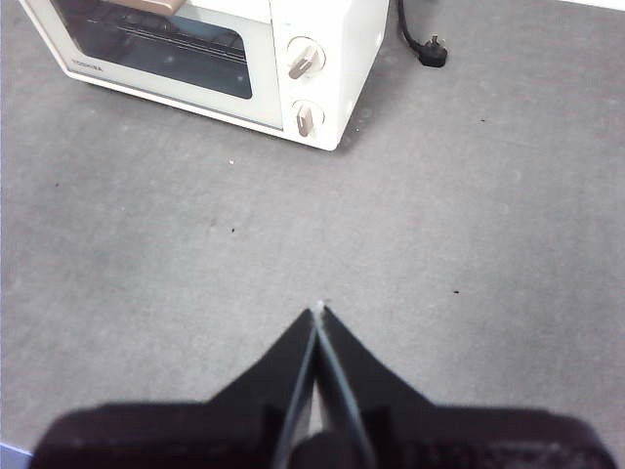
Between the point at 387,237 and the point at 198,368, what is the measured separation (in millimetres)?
236

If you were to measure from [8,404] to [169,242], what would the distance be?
204mm

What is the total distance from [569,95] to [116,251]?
0.60 meters

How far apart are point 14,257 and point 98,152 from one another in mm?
151

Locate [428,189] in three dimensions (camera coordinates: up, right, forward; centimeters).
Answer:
(5.2, 12.7, 51.8)

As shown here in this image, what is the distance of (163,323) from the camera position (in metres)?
0.44

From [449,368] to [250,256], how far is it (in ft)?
0.76

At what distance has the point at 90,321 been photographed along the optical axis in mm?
436

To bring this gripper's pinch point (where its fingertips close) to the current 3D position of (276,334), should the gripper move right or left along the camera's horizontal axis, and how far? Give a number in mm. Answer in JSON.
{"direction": "left", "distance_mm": 43}

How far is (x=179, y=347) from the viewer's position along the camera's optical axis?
0.43 meters

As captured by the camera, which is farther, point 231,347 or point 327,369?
point 231,347

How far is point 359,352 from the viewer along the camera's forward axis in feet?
0.33

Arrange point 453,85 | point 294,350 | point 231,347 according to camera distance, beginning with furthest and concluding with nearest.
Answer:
point 453,85 → point 231,347 → point 294,350

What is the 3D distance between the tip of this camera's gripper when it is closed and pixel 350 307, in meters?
0.32

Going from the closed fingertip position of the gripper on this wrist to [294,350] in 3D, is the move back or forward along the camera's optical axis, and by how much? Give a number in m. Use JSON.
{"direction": "back", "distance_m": 0.034}

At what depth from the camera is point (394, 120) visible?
56.8cm

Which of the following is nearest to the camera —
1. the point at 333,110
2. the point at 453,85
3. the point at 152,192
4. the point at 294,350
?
the point at 294,350

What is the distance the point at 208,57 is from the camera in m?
0.47

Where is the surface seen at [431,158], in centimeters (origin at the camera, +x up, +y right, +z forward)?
(9.1, 13.6, 54.0)

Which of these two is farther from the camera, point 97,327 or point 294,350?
point 97,327

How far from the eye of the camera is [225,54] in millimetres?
457

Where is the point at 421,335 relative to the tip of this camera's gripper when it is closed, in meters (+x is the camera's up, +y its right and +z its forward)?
(-0.075, 0.100, 0.301)

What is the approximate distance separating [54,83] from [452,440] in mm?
688

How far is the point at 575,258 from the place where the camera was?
1.563 ft

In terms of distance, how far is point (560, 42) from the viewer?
0.64m

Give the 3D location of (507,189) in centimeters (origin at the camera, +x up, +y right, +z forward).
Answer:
(5.2, 21.9, 51.9)

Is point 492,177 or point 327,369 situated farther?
point 492,177
